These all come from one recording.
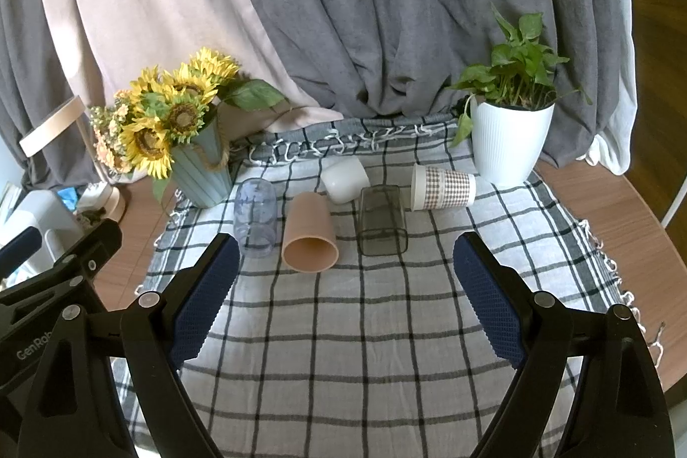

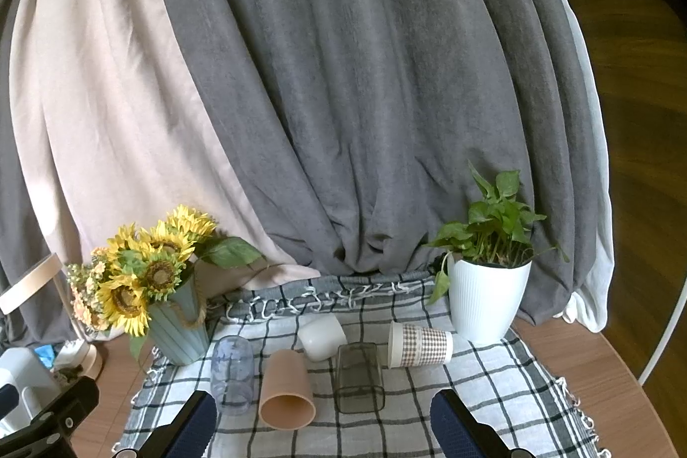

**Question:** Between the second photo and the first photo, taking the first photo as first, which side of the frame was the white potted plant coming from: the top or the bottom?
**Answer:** The top.

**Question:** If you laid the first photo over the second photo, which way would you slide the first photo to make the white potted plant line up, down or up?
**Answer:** Down.

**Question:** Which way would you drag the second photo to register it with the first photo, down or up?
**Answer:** Up.

